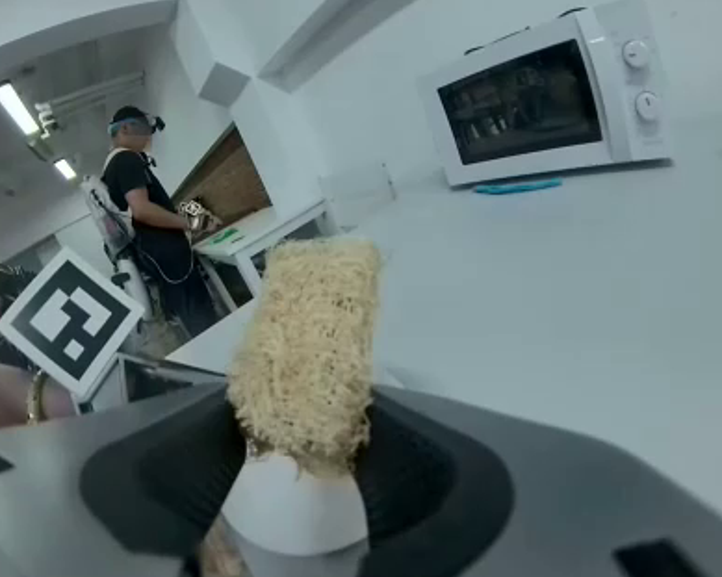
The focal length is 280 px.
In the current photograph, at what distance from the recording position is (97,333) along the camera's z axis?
0.113m

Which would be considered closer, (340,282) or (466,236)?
(340,282)

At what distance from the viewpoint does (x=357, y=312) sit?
0.106 m

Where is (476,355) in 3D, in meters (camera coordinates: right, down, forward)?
(0.092, 0.053, 0.226)

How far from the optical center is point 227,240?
1.238 meters

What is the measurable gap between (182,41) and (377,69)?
1.298 m

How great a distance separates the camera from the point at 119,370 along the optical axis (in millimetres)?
121

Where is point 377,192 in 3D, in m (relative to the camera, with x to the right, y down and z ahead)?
(0.070, -0.349, 0.998)

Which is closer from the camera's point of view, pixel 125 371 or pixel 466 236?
pixel 125 371

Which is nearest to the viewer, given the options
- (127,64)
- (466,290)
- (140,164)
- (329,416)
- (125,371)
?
(329,416)

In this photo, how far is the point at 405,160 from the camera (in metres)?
1.175

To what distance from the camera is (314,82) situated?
1201 millimetres

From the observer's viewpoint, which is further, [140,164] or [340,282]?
[140,164]

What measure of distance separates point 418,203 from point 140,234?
1266mm

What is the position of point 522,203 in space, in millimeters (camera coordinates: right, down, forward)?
(267, -129, 433)

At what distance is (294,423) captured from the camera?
9.3 cm

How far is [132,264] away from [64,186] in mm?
4895

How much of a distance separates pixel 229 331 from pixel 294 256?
0.349 metres

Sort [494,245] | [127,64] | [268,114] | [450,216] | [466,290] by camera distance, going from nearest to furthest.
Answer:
[466,290] < [494,245] < [450,216] < [268,114] < [127,64]

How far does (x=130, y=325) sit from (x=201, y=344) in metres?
0.296

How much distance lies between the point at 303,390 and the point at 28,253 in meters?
6.330

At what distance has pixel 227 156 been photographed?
2.211 meters

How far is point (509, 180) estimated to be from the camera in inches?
20.60
